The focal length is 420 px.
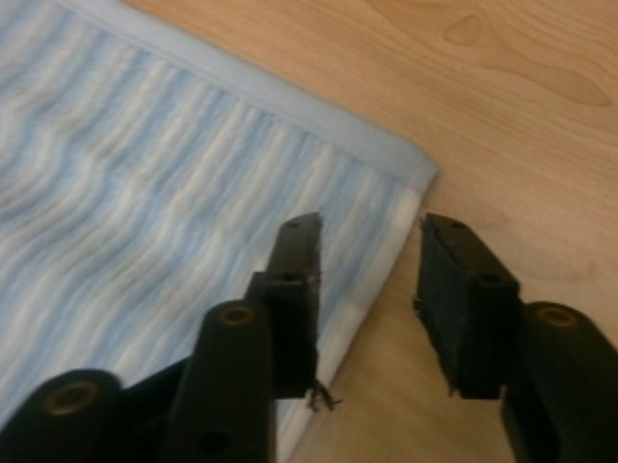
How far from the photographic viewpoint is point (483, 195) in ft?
0.474

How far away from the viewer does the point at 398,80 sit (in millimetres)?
154

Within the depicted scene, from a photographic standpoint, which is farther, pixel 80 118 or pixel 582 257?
pixel 80 118

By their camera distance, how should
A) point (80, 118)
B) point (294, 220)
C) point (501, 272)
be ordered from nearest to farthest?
point (501, 272) < point (294, 220) < point (80, 118)

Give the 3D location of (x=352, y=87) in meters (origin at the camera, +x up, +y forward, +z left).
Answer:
(0.054, 0.155, -0.016)

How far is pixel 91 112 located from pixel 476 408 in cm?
17.4

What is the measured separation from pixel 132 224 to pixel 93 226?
0.015 m

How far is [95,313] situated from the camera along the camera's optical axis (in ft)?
0.496

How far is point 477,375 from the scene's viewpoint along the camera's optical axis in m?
0.077

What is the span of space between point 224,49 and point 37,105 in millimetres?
76

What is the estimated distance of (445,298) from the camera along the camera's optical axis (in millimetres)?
85

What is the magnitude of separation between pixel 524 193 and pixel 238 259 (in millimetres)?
103

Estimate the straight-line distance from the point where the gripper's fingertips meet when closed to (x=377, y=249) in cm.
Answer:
2.4

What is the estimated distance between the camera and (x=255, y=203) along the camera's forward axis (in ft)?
0.498

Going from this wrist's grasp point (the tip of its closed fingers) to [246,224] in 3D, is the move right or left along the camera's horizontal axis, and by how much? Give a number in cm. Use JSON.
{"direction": "left", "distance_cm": 3.7}

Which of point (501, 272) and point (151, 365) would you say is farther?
point (151, 365)

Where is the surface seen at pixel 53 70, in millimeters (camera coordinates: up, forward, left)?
(63, 168, 100)

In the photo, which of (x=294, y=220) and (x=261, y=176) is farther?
(x=261, y=176)

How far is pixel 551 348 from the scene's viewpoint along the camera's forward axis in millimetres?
61

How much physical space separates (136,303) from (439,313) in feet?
0.355

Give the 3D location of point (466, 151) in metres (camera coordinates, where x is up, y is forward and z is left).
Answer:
(0.029, 0.148, -0.057)

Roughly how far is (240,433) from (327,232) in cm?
9.3

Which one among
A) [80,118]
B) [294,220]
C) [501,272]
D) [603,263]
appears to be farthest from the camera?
[80,118]

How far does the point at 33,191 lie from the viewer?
161 millimetres

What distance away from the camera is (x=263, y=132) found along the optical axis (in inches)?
6.13

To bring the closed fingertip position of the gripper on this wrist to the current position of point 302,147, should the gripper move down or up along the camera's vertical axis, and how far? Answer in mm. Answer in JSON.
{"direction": "up", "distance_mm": 37}

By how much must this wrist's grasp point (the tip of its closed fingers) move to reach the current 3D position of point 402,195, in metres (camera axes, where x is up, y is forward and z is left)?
(0.018, 0.028, -0.017)
